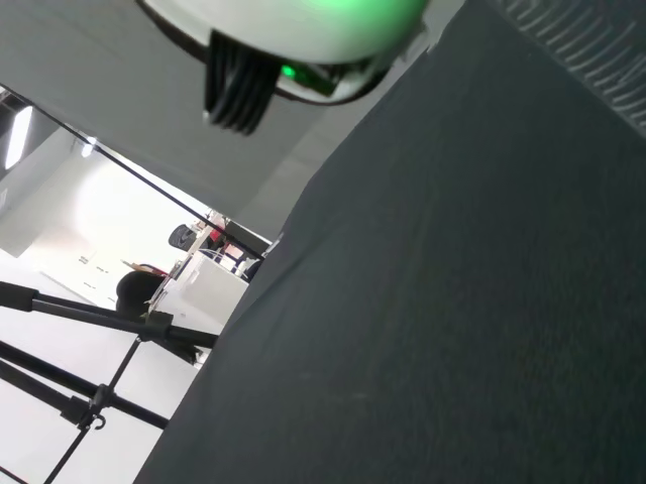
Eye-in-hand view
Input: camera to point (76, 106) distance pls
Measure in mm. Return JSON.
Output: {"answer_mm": 2249}
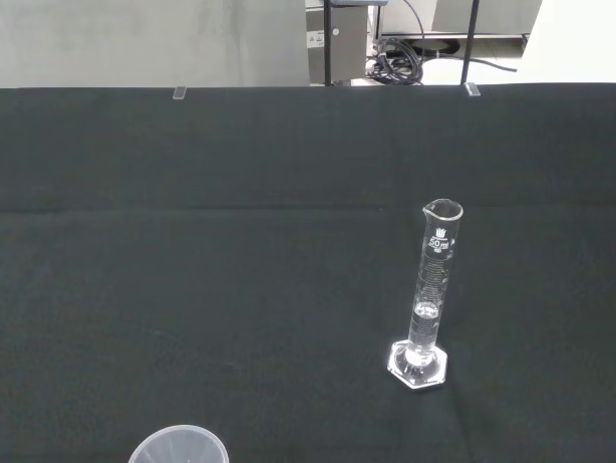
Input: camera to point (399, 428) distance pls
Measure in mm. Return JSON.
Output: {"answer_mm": 558}
